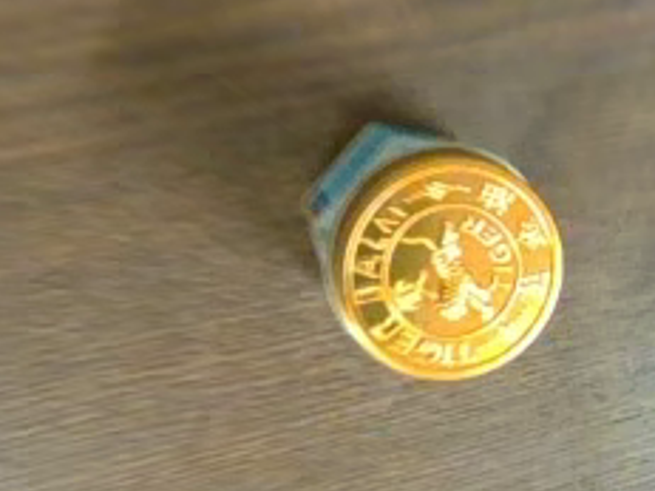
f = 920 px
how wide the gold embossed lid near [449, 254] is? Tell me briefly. I'd estimate 3.9 centimeters.
